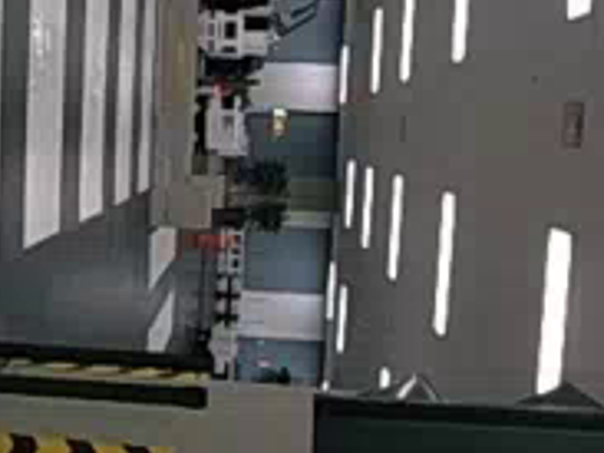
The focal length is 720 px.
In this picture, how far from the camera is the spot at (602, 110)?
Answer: 3.82 m
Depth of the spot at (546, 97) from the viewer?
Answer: 4.52 m
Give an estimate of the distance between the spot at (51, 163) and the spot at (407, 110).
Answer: 5.82 m
